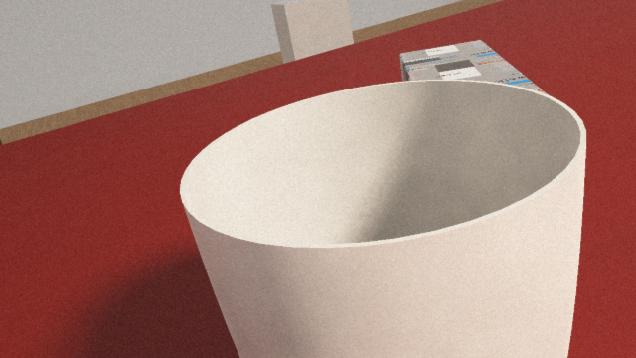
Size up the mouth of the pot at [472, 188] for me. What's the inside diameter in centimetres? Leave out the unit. 10.0
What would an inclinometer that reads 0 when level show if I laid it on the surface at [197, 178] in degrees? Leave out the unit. 90
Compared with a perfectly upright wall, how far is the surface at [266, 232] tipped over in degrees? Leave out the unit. 2
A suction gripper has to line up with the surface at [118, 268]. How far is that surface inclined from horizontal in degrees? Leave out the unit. 0
